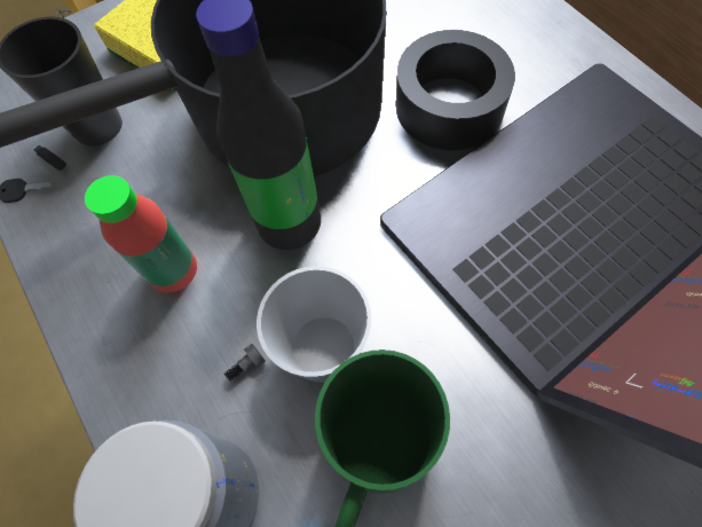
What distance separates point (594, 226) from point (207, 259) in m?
0.346

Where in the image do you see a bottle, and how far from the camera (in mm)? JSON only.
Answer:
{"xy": [259, 127], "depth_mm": 336}

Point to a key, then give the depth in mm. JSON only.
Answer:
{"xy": [17, 189], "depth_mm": 514}

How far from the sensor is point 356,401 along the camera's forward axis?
1.366ft

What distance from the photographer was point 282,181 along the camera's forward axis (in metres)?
0.381

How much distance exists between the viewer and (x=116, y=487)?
11.41 inches

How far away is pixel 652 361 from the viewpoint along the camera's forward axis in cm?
35.8

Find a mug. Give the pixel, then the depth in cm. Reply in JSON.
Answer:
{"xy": [379, 427], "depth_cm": 40.7}

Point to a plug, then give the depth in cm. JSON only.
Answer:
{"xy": [50, 157], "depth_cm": 52.4}

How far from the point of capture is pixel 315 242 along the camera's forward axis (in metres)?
0.480

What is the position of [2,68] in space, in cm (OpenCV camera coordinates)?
(-28.9, -16.2, 44.2)

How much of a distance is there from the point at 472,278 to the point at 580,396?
0.411ft

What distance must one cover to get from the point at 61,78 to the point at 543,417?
48.2cm

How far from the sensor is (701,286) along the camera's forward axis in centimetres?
39.8

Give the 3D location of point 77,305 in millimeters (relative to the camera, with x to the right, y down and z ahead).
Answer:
(-237, 36, 465)

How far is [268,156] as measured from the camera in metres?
0.352

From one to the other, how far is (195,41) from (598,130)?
0.405 meters

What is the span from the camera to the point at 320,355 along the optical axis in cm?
43.3
